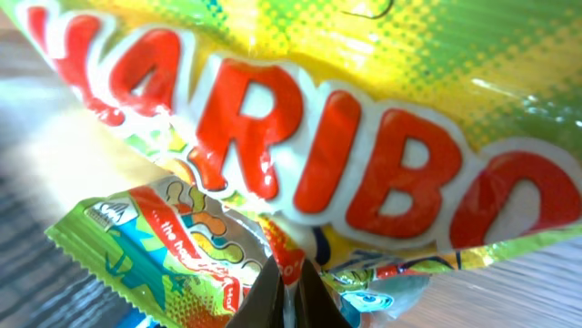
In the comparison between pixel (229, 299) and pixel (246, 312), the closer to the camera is pixel (246, 312).
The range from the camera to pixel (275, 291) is 71 mm.
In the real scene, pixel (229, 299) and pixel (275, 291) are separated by 86 mm, point to point.
